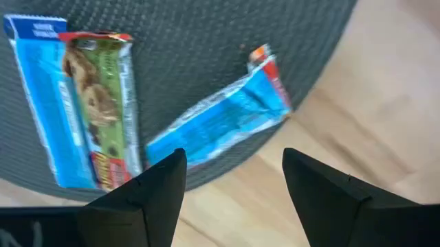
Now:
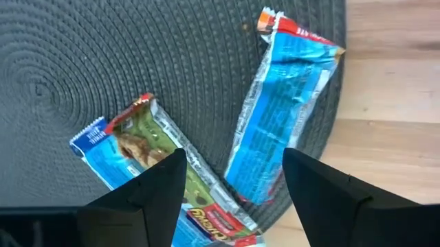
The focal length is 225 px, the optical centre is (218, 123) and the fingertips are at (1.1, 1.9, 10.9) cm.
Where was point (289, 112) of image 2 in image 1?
[229, 130]
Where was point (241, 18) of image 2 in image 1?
[245, 37]
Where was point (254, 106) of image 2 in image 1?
[207, 108]
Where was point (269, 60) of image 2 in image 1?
[242, 84]
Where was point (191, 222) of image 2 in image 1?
[89, 162]
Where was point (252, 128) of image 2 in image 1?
[194, 123]
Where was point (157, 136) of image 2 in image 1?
[111, 75]
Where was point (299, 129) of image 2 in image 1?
[227, 146]
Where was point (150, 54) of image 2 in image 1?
[153, 4]
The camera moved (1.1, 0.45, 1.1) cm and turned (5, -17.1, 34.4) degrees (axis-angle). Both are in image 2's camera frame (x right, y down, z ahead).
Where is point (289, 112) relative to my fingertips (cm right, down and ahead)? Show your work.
Match in image 1: (229, 130)
Lens distortion: small
Without the rotation = (229, 130) rotated by (-5, 17.1, -34.4) degrees = (304, 121)
Disparity in x = 304 - 289 = 15 px
Pixels from centre = 304 - 218 = 86 px
Depth = (focal length * move right - pixels from centre * move ahead) / disparity = (225 * 1.1 - 86 * 1.1) / 15 = (247.5 - 94.6) / 15 = 152.9 / 15 = 10.2 cm
Right of the camera = (x - centre x) * depth / focal length = (289 - 218) * 10.2 / 225 = 3.2 cm
Down from the camera = (y - centre y) * depth / focal length = (112 - 123) * 10.2 / 225 = -0.5 cm
Offset = (right, down, depth) - fingertips = (3.2, -0.5, 10.2) - (1.1, 1.9, 10.9) = (2.1, -2.4, -0.7) cm
Would closing now pinch that exact spot? no
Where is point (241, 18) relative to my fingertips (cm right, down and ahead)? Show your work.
Match in image 1: (245, 37)
Lens distortion: small
Without the rotation = (245, 37) rotated by (-5, 17.1, -34.4) degrees = (261, 35)
Disparity in x = 261 - 241 = 20 px
Pixels from centre = 261 - 218 = 43 px
Depth = (focal length * move right - pixels from centre * move ahead) / disparity = (225 * 1.1 - 43 * 1.1) / 20 = (247.5 - 47.3) / 20 = 200.2 / 20 = 10.0 cm
Right of the camera = (x - centre x) * depth / focal length = (241 - 218) * 10.0 / 225 = 1.0 cm
Down from the camera = (y - centre y) * depth / focal length = (18 - 123) * 10.0 / 225 = -4.7 cm
Offset = (right, down, depth) - fingertips = (1.0, -4.7, 10.0) - (1.1, 1.9, 10.9) = (-0.1, -6.6, -0.9) cm
Would closing now pinch that exact spot? no
